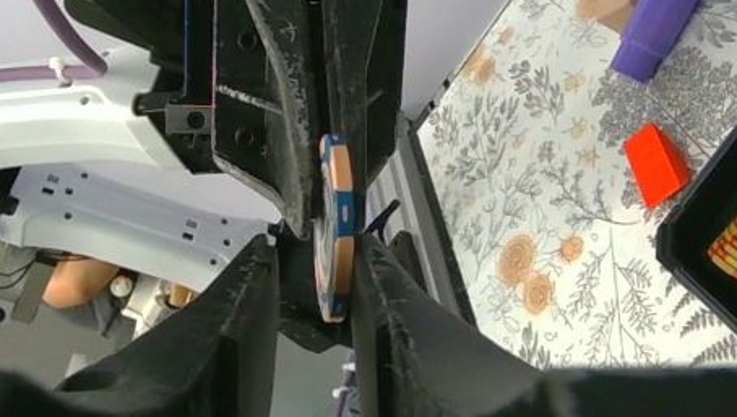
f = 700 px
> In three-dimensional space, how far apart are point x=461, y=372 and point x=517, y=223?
Approx. 0.477 m
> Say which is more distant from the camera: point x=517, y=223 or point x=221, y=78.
Point x=517, y=223
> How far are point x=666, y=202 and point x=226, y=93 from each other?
Approx. 0.305 m
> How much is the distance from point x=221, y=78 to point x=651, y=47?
Approx. 0.333 m
